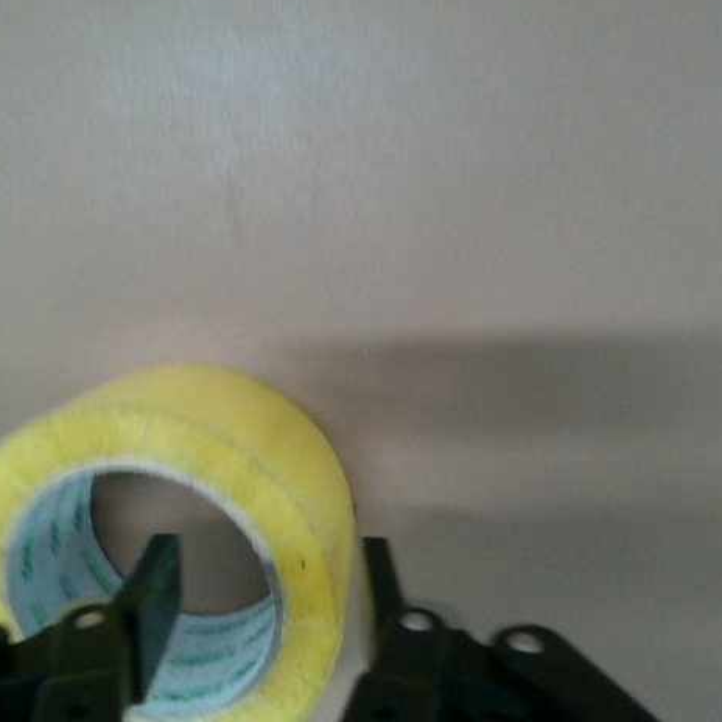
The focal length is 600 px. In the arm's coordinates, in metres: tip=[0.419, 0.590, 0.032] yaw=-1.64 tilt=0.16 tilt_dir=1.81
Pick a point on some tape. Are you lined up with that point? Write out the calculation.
Tape: at (203, 427)
Where the gripper would land: (272, 570)
Offset right in the image ≈ -0.014 m
Offset up in the image ≈ 0.043 m
Image right, in the arm's axes = (cos(yaw), sin(yaw)) = (cos(-1.64), sin(-1.64)) = (-0.069, -0.998)
Image up, in the arm's axes = (-sin(yaw), cos(yaw)) = (0.998, -0.069)
Move = offset right × image right + offset up × image up = -0.014 × (-0.069, -0.998) + 0.043 × (0.998, -0.069) = (0.044, 0.011) m
Target = tip + move = (0.419, 0.590) + (0.044, 0.011) = (0.463, 0.601) m
Length of the move = √(0.044² + 0.011²) = 0.045 m
Lined up (within 0.02 m)? 0.045 ≥ 0.02, so no
